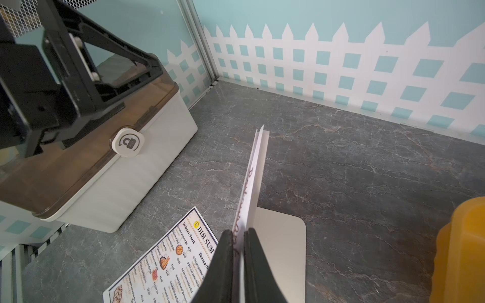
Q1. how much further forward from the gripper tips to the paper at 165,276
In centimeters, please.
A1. ~10.8 cm

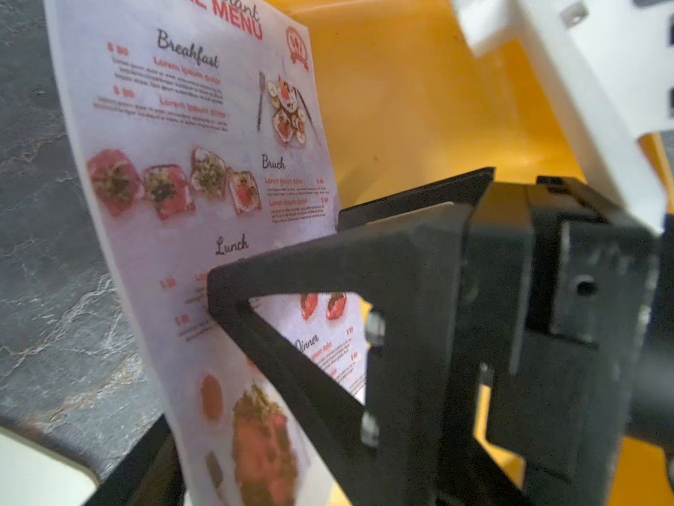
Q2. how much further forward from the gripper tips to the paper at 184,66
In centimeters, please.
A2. ~7.0 cm

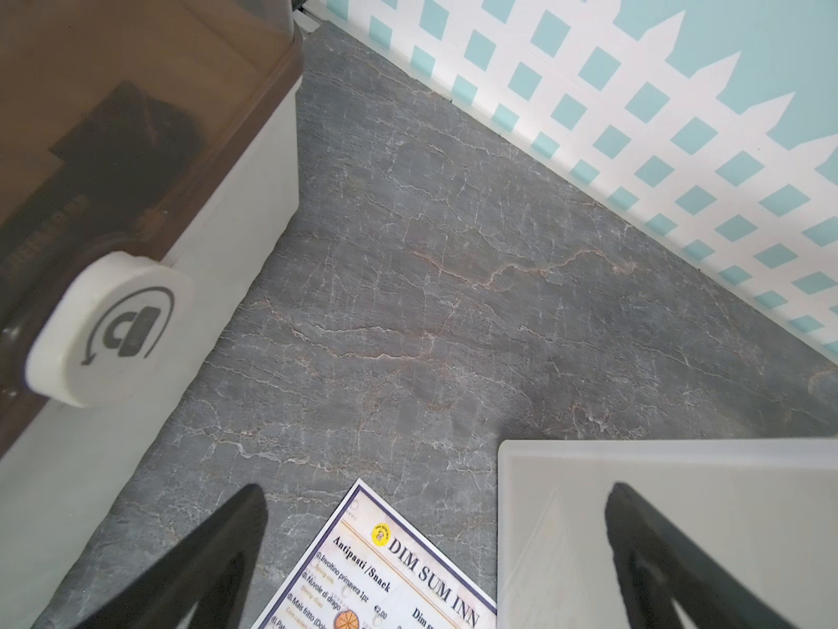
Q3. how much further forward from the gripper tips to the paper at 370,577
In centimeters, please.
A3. ~6.9 cm

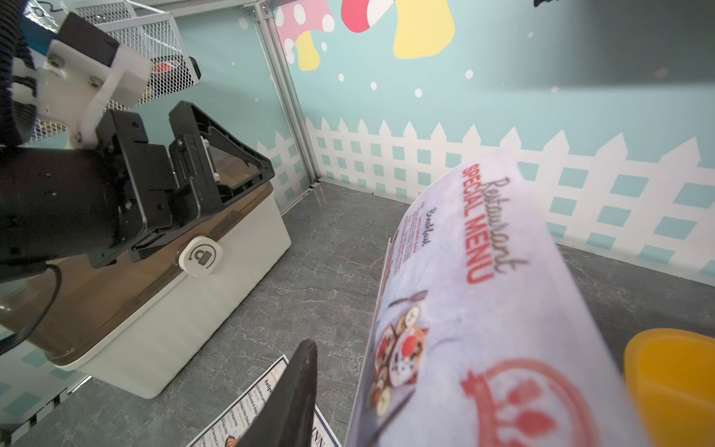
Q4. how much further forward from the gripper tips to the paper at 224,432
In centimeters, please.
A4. ~10.1 cm

